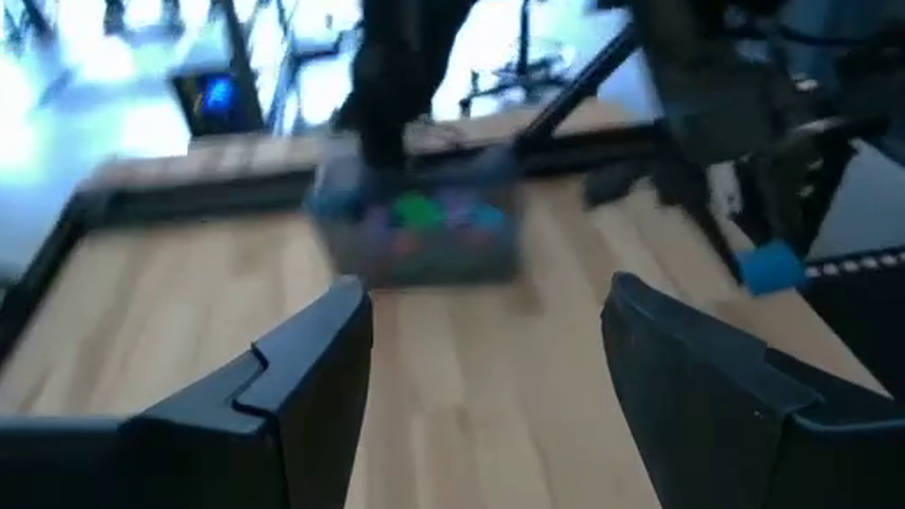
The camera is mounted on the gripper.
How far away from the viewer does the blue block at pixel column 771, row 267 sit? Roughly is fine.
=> ~34 centimeters
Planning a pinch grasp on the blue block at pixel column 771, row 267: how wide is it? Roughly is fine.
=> ~3 centimeters
